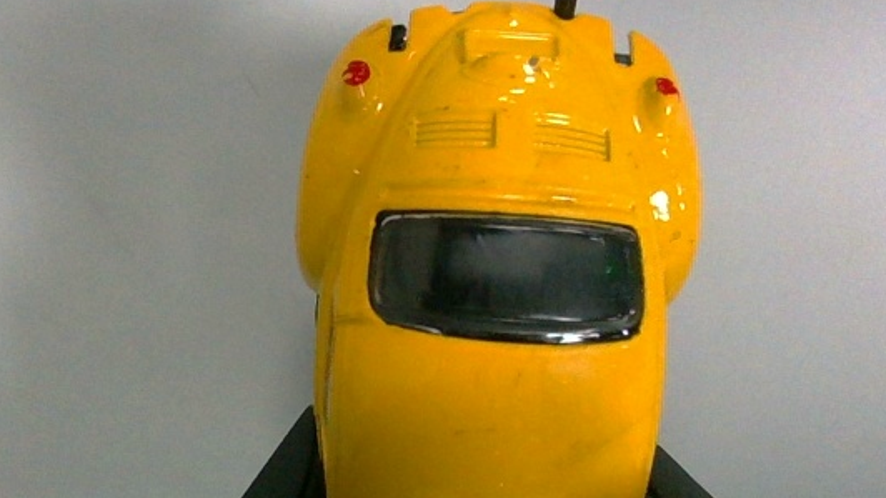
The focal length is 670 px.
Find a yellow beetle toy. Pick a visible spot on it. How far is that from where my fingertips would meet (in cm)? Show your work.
Where the fingertips would meet: at (447, 411), depth ~ 10.2 cm
Yellow beetle toy: at (498, 343), depth ~ 6.6 cm
Forward = object depth - fingertip depth = 6.6 - 10.2 = -3.6 cm
Right of the fingertips ~ 0.2 cm
Down from the fingertips ~ -1.4 cm
Total distance = sqrt(forward**2 + right**2 + down**2) = sqrt((-3.6)**2 + 0.2**2 + (-1.4)**2) = 3.9 cm
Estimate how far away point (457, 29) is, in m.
0.074
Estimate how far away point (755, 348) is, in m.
0.137
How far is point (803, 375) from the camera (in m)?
0.137
